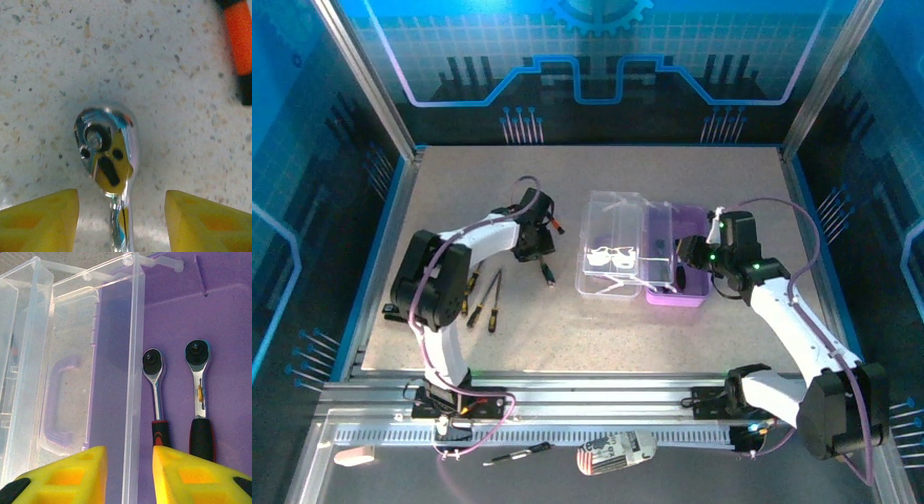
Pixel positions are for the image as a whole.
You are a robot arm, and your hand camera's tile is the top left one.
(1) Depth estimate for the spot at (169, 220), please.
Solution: 8.7 centimeters
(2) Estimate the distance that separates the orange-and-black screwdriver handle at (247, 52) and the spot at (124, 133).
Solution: 7.2 centimeters
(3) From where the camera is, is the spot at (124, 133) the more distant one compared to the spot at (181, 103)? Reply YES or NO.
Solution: NO
